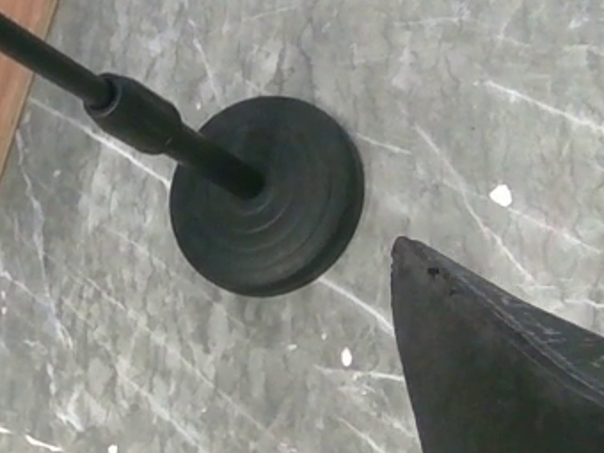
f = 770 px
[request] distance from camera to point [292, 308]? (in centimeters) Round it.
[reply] Point [292, 308] sits about 40 centimeters away.
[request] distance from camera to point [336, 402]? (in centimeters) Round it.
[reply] Point [336, 402] sits about 38 centimeters away.
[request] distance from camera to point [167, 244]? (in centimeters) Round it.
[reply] Point [167, 244] sits about 44 centimeters away.
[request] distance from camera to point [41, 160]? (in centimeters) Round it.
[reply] Point [41, 160] sits about 49 centimeters away.
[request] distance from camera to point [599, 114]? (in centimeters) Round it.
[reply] Point [599, 114] sits about 37 centimeters away.
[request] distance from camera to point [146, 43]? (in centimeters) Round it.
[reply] Point [146, 43] sits about 48 centimeters away.
